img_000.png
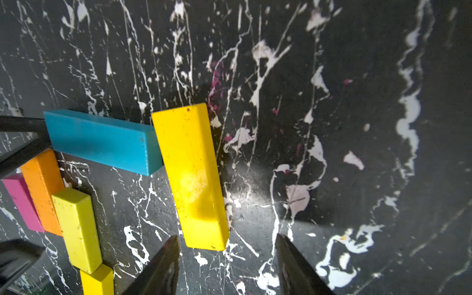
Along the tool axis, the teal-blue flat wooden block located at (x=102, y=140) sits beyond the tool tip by 0.04 metres.
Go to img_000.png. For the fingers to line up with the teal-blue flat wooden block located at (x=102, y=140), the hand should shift 0.09 metres left.
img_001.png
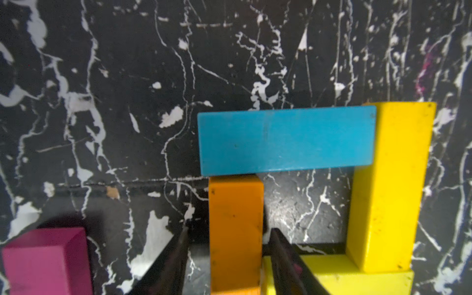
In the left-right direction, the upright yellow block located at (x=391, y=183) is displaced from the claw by 0.08 metres right.
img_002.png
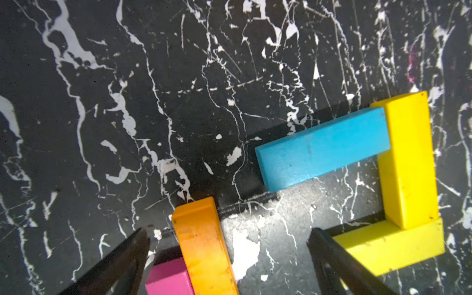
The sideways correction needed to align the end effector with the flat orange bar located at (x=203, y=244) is 0.02 metres left.
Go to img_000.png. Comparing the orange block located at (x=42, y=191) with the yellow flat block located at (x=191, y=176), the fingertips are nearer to the yellow flat block.
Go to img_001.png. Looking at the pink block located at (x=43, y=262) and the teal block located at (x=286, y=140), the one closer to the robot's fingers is the teal block.
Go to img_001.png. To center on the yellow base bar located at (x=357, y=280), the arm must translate right.
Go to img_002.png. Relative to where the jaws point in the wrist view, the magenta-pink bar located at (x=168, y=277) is 0.04 metres down.
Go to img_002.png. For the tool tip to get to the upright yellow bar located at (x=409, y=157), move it 0.12 metres right, 0.03 metres up and 0.04 metres forward.
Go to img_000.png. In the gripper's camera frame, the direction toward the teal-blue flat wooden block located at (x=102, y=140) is up.
